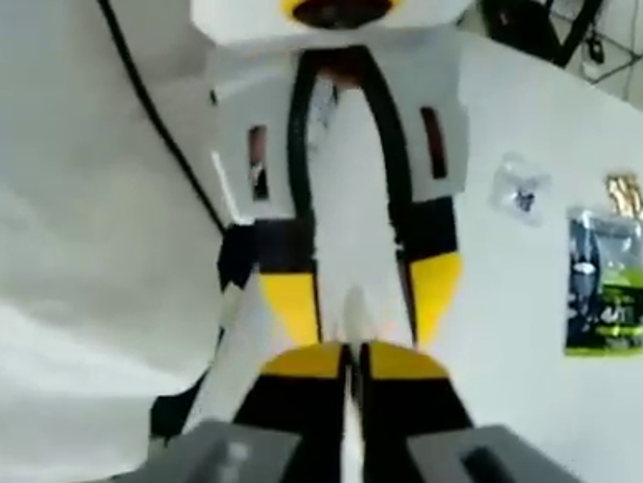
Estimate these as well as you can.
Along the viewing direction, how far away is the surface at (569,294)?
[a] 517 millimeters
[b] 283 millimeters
[b] 283 millimeters
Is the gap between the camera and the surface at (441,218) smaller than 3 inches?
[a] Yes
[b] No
[b] No
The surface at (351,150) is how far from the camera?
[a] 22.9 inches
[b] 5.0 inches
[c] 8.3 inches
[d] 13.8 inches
[d] 13.8 inches
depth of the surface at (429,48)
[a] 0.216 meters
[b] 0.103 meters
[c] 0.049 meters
[b] 0.103 meters
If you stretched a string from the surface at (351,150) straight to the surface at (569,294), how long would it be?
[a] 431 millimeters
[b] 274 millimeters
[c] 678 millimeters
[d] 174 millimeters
[b] 274 millimeters
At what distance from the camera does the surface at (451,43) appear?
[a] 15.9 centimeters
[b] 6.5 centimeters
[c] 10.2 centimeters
[c] 10.2 centimeters
